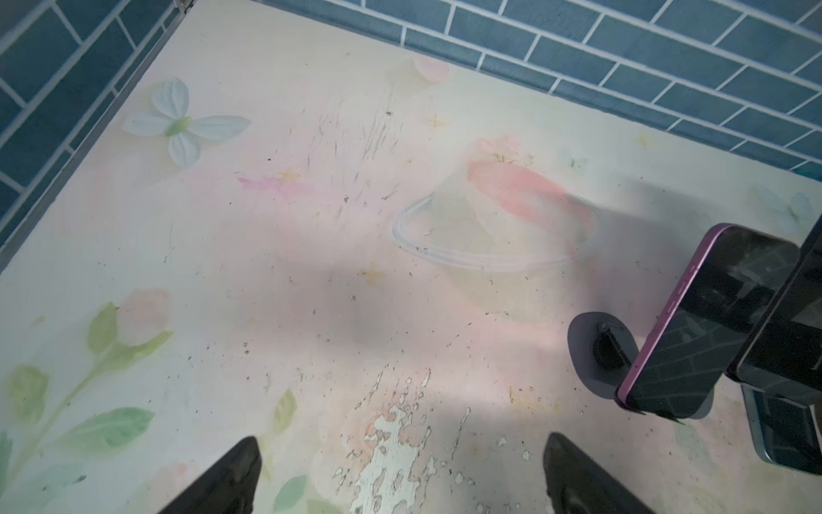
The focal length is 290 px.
To get the tool pointing straight at the white butterfly at (x=184, y=122), which way do I go and by how much? Answer in a sentence.
Answer:
Move 0.230 metres to the left and 0.092 metres up to align with the white butterfly at (x=184, y=122).
Compute the distance along the gripper's forward axis from the finger tips to the white butterfly at (x=184, y=122). Tell me briefly.
Answer:
About 0.295 metres along the axis.
